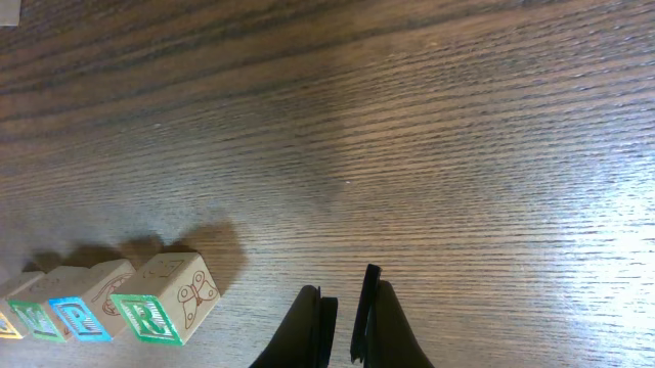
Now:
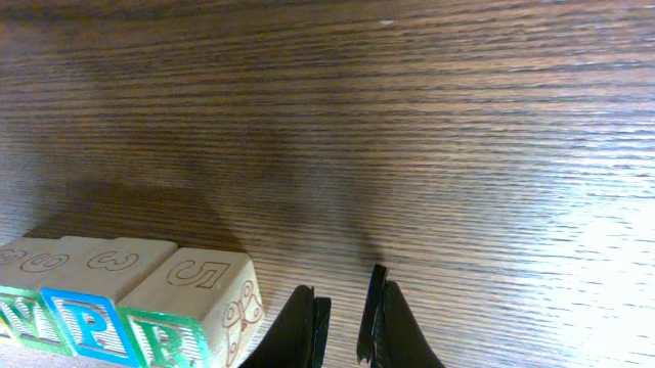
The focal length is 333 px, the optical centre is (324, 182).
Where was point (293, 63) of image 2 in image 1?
[129, 149]
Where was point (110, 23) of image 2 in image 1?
[40, 138]
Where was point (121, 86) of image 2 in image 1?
[56, 171]
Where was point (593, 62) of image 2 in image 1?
[254, 132]
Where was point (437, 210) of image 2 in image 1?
[226, 220]
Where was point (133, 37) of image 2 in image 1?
[53, 144]
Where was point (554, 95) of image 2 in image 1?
[246, 150]
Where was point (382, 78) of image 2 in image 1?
[170, 151]
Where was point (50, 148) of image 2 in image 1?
[31, 211]
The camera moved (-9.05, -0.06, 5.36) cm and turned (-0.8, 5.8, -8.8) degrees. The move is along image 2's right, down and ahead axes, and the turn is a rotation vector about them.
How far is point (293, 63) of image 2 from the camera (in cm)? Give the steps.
Match in image 1: (129, 149)
Lens distortion: small
With the camera's turn undone = (129, 149) rotated by (0.8, -5.8, 8.8) degrees = (89, 108)
Parallax in x = 89 − 293 = -204 px
Pixels from centre = 89 − 324 = -235 px
Depth = (focal length × move right − pixels from centre × move ahead) ÷ parallax = (333 × (-9.05) − (-235) × 5.36) ÷ (-204) = (-3013.65 − (-1259.6)) ÷ (-204) = -1754.05 ÷ (-204) = 8.6 cm
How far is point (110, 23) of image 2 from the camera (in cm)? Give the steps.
Match in image 1: (40, 138)
Lens distortion: small
With the camera's turn undone = (40, 138) rotated by (0.8, -5.8, 8.8) degrees = (-13, 79)
Parallax in x = -13 − 110 = -123 px
Pixels from centre = -13 − 324 = -337 px
Depth = (focal length × move right − pixels from centre × move ahead) ÷ parallax = (333 × (-9.05) − (-337) × 5.36) ÷ (-123) = (-3013.65 − (-1806.32)) ÷ (-123) = -1207.33 ÷ (-123) = 9.8 cm
